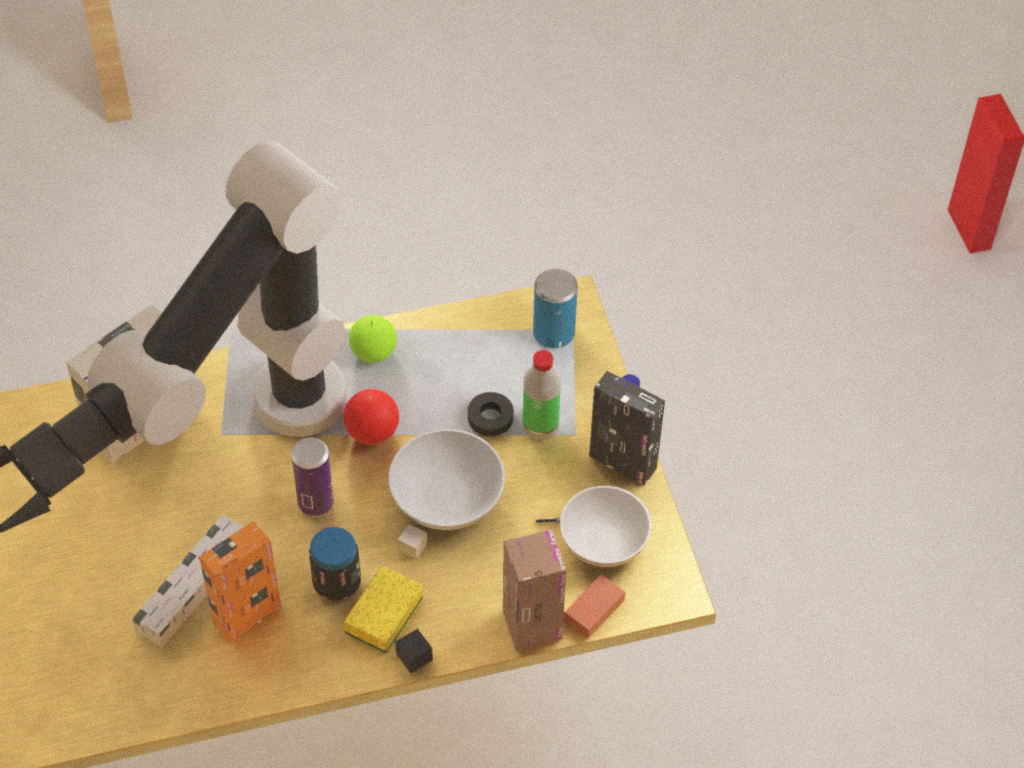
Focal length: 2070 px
Between pixel x=980, y=154 and the box at x=240, y=581, which is at greater depth?
Answer:
pixel x=980, y=154
Pixel x=381, y=630 vs pixel x=330, y=69, which is nearer the lens?
Answer:
pixel x=381, y=630
Give me the depth of the block at x=414, y=650.
Answer:
9.3 ft
Can you tell how far pixel x=195, y=590 is from the camera?
Answer:
9.5 ft
What's the distance between the block at x=414, y=650 and the box at x=240, y=581?
Answer:
0.8 ft
Depth estimate for pixel x=69, y=364, please.
Answer:
9.6 ft
Estimate how far from the lens pixel x=307, y=348 is.
Answer:
9.7 ft
